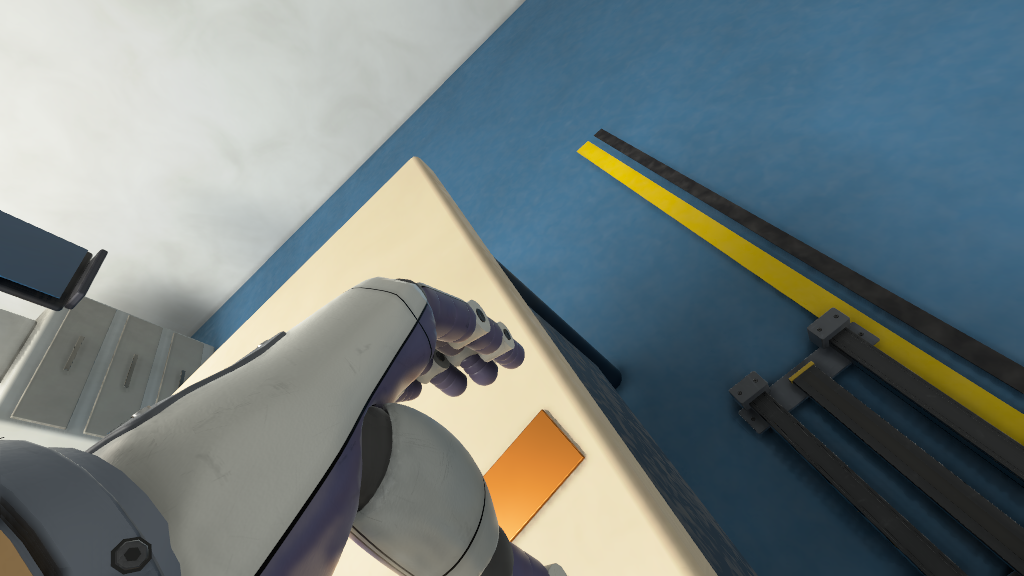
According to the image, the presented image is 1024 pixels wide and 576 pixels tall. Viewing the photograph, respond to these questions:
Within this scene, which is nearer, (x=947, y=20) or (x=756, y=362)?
(x=756, y=362)

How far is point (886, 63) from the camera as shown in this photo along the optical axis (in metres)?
1.20

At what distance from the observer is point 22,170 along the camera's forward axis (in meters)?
2.35

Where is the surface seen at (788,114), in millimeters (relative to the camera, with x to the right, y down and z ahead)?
(815, -511, 1299)

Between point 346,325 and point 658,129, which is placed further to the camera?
point 658,129

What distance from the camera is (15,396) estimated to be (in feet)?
5.97

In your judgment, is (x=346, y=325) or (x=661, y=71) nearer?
(x=346, y=325)

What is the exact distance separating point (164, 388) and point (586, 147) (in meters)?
2.50

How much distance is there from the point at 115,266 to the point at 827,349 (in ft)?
12.11

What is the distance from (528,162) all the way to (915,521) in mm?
1630

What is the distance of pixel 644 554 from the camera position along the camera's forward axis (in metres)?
0.25

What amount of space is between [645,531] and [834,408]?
838mm

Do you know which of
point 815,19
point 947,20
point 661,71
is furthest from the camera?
point 661,71

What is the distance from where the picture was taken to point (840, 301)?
38.32 inches

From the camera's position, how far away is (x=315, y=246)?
9.146ft

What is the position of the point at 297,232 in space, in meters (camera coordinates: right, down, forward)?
(-1.503, -0.389, 3.089)

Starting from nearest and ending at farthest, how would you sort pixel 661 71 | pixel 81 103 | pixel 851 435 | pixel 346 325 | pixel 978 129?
pixel 346 325 < pixel 851 435 < pixel 978 129 < pixel 661 71 < pixel 81 103

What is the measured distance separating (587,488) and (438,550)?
0.699ft

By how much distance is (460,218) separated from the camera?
0.54 meters

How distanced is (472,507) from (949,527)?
1.02 metres

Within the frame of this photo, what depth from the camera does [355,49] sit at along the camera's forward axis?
2636 millimetres

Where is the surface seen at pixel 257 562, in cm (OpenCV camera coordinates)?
(-3.6, 3.9, 6.2)

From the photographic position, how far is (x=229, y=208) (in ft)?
9.38
